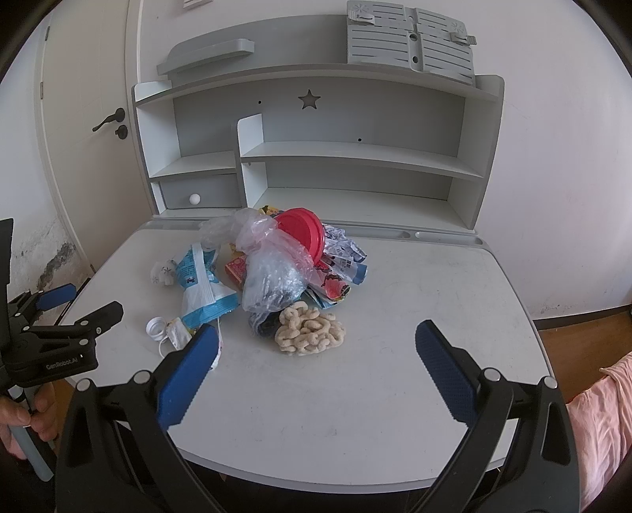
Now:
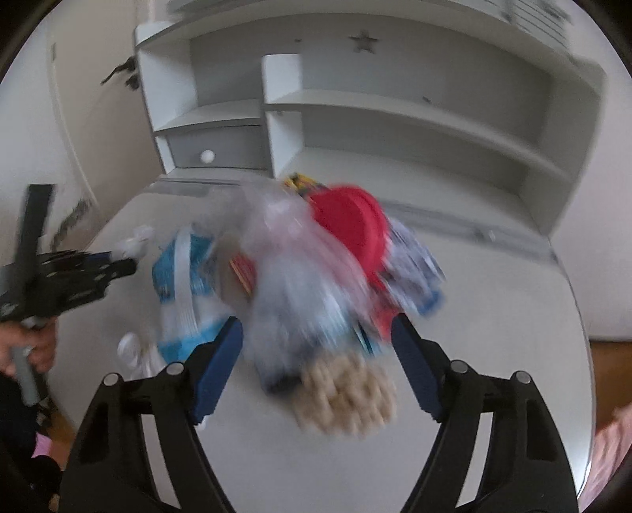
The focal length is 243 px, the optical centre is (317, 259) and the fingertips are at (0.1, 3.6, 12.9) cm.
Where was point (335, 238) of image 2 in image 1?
[291, 238]
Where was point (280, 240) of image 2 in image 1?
[260, 240]
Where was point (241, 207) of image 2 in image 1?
[234, 226]
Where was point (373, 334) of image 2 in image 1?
[323, 296]
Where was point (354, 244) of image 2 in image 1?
[304, 241]
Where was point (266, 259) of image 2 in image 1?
[252, 254]
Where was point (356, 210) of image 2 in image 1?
[303, 222]
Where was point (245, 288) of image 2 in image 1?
[237, 280]
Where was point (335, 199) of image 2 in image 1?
[289, 216]
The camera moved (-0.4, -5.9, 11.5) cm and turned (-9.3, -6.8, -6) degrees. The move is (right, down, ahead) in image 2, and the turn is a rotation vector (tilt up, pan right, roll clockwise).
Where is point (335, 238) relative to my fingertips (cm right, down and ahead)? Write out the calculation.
In image 1: (291, 238)
Lens distortion: small
Without the rotation = (291, 238) rotated by (9.3, 6.8, 6) degrees = (324, 196)
Shift in y = 196 - 238 = -42 px
Pixels from centre = 196 - 259 = -63 px
Depth = (focal length * move down - pixels from centre * move ahead) / shift = (243 * (-5.9) - (-63) * 11.5) / (-42) = (-1433.7 - (-724.5)) / (-42) = -709.2 / (-42) = 16.9 cm
Right of the camera = (x - centre x) * depth / focal length = (335 - 317) * 16.9 / 243 = 1.3 cm
Down from the camera = (y - centre y) * depth / focal length = (238 - 259) * 16.9 / 243 = -1.5 cm
Offset = (right, down, depth) - fingertips = (1.3, -1.5, 16.9) - (0.1, 3.6, 12.9) = (1.2, -5.1, 4.0) cm
Between the fingers? no
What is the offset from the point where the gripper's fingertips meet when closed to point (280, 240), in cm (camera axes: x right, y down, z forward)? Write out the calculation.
In image 1: (260, 240)
Lens distortion: small
Without the rotation = (260, 240) rotated by (9.3, 6.8, 6) degrees = (293, 196)
Shift in y = 196 - 240 = -44 px
Pixels from centre = 196 - 259 = -63 px
Depth = (focal length * move down - pixels from centre * move ahead) / shift = (243 * (-5.9) - (-63) * 11.5) / (-44) = (-1433.7 - (-724.5)) / (-44) = -709.2 / (-44) = 16.1 cm
Right of the camera = (x - centre x) * depth / focal length = (280 - 317) * 16.1 / 243 = -2.5 cm
Down from the camera = (y - centre y) * depth / focal length = (240 - 259) * 16.1 / 243 = -1.3 cm
Offset = (right, down, depth) - fingertips = (-2.5, -1.3, 16.1) - (0.1, 3.6, 12.9) = (-2.6, -4.9, 3.2) cm
Between the fingers? no
